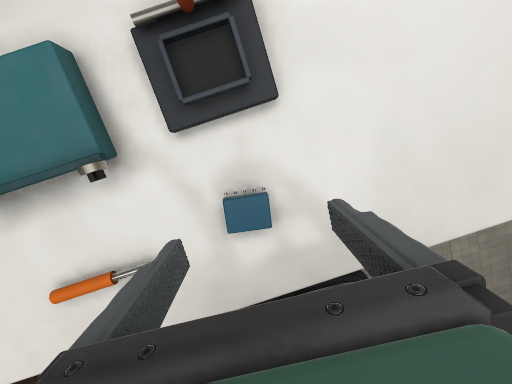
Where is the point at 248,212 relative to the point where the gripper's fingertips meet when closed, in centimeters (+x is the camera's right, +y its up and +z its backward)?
(-1.0, 0.7, -11.4)

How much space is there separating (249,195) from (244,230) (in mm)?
44

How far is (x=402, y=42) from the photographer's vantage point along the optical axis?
0.29m

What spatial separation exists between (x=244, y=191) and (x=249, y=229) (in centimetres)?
4.7

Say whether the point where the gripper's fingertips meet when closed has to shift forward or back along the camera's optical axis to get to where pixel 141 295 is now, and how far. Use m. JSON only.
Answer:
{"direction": "back", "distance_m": 0.064}

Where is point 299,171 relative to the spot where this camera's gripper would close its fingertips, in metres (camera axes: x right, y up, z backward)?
(0.054, 0.058, -0.126)

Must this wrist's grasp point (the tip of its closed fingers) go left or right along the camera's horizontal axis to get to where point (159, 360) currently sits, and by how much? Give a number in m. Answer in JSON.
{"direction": "left", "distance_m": 0.024}

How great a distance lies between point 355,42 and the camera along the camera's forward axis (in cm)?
28.3

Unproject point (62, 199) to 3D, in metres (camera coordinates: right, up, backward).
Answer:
(-0.236, -0.009, -0.299)

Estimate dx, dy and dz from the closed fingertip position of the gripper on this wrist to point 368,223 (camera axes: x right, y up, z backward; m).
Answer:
(0.057, 0.016, 0.058)

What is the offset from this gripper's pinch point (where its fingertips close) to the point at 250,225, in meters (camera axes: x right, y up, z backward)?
(-0.007, -0.009, -0.118)

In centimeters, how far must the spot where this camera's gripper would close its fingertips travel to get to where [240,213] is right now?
11.6

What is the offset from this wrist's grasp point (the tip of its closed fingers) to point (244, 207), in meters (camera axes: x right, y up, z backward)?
(-0.014, 0.013, -0.113)

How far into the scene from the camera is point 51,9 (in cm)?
25.8

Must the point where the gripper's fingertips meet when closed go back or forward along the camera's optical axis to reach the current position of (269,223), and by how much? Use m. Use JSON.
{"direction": "forward", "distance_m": 0.119}

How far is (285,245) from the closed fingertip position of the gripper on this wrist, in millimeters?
156

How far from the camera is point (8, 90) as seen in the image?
24.0cm

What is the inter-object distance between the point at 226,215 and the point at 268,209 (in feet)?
0.17

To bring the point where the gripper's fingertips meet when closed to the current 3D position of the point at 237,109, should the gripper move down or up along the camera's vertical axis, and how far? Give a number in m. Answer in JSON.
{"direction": "up", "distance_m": 0.124}

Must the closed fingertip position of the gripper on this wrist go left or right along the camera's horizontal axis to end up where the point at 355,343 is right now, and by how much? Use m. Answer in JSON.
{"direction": "right", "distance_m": 0.021}
